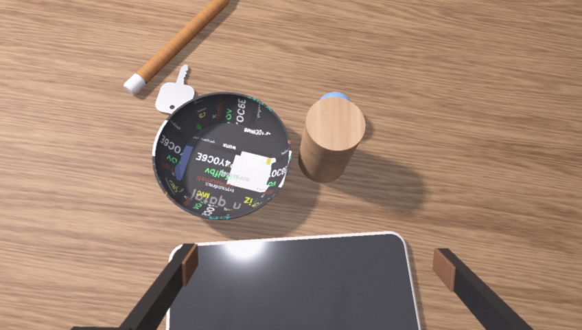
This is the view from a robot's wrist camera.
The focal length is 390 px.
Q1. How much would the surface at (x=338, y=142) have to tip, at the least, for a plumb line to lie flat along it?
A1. 90°

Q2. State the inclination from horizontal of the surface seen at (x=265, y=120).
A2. 61°

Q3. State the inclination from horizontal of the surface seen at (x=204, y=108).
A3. 62°

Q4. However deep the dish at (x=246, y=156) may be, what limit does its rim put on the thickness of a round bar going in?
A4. 8.8 centimeters

